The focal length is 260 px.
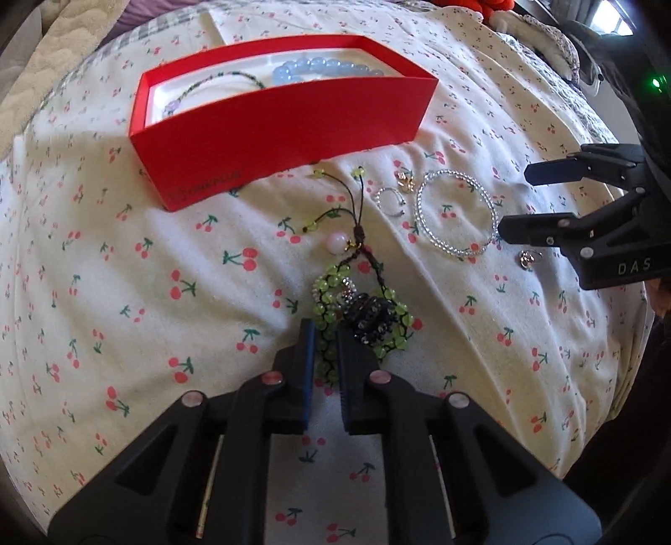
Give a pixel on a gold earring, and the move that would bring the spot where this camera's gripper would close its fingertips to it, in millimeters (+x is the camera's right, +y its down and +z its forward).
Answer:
(526, 260), offset (142, -37, 10)

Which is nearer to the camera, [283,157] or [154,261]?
[154,261]

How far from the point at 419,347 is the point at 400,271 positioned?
1.54 inches

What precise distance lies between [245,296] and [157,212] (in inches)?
2.83

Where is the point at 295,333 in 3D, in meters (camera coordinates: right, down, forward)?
(-0.012, 0.031, 0.111)

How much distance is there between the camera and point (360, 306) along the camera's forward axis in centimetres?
11.0

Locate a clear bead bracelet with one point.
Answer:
(456, 211)

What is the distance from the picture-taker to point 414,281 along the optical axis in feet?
0.412

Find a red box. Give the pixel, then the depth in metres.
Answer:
(268, 138), 0.118 metres

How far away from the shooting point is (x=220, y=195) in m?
0.133

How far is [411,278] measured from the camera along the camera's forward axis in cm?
12.6

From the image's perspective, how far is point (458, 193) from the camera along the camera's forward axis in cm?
15.3

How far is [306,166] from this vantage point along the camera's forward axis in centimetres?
14.7

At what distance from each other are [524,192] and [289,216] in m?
0.193

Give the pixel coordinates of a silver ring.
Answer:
(389, 200)

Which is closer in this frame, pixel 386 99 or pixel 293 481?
pixel 293 481

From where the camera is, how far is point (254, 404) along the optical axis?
0.065 meters

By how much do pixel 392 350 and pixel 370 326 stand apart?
0.019 metres

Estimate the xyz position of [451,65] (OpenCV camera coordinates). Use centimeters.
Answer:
(17.5, -27.2, 24.3)

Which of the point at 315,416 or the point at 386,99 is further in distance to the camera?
the point at 386,99

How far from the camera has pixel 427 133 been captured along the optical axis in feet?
0.567
